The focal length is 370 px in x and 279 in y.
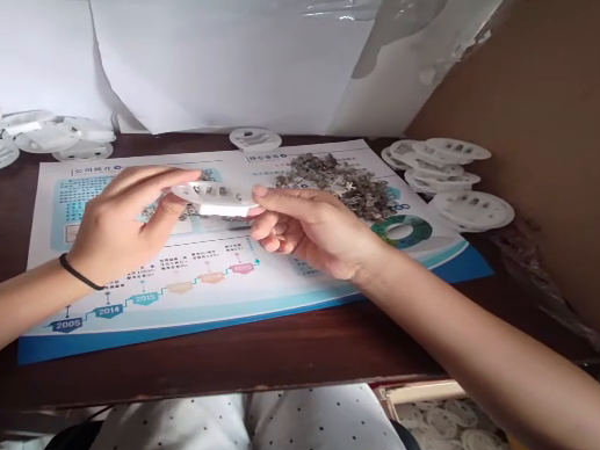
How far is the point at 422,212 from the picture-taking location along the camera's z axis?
0.451m

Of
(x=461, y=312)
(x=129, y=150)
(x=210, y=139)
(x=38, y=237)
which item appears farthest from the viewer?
(x=210, y=139)

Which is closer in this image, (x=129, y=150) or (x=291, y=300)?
(x=291, y=300)

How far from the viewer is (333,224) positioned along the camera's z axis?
0.267 meters

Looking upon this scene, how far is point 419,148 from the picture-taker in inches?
18.29

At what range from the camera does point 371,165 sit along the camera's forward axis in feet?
1.639

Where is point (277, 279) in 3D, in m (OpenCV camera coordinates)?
(-0.022, 0.064, 0.339)

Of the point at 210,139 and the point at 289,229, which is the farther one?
the point at 210,139

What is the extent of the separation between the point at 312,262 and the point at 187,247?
124 mm

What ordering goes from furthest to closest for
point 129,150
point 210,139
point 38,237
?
point 210,139 → point 129,150 → point 38,237

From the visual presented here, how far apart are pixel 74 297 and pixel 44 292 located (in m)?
0.022

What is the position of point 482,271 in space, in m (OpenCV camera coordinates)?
(0.174, 0.058, 0.403)

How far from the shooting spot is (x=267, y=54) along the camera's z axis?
40.2 cm

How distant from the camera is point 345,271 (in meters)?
0.290

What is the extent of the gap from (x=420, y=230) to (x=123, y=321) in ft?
1.041

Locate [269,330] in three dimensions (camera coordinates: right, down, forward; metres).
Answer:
(-0.026, 0.110, 0.301)

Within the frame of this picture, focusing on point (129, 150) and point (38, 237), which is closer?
point (38, 237)

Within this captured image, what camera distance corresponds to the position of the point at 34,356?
0.243m

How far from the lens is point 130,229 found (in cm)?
24.7

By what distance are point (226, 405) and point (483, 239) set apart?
1.233 feet

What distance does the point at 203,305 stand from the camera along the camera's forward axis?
301 millimetres

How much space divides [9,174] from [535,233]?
572 mm

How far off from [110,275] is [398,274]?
0.208 meters
